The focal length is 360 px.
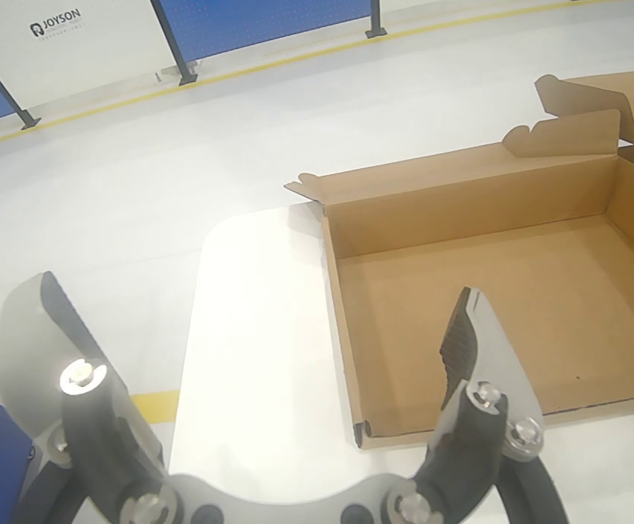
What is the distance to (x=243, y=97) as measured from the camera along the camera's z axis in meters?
2.403

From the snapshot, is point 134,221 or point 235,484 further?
point 134,221

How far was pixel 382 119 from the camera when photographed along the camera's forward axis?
1.948m

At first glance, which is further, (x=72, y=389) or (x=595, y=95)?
(x=595, y=95)

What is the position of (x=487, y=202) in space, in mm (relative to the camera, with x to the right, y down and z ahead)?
(181, -63, 393)

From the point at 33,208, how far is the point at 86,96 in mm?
1524

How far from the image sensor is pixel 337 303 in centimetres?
30.1

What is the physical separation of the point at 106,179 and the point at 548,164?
2260mm

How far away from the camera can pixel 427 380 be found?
313mm

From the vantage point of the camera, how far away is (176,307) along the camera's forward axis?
4.382ft

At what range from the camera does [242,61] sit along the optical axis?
2.846 meters

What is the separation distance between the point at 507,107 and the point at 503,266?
182.0 cm

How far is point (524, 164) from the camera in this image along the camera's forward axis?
39.6cm

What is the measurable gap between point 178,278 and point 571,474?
4.595ft

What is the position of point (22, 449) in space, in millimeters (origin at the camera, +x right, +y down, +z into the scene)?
(-906, 576, 965)

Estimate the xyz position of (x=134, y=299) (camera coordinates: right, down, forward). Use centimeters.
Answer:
(-75.0, 15.3, 139.4)

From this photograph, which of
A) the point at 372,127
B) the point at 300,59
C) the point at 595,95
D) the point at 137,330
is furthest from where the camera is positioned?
the point at 300,59

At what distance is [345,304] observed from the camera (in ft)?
1.239

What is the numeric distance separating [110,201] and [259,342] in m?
1.905

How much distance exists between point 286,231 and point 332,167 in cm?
132.9

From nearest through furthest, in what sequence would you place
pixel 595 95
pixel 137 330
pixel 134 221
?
pixel 595 95, pixel 137 330, pixel 134 221

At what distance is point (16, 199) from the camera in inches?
82.11
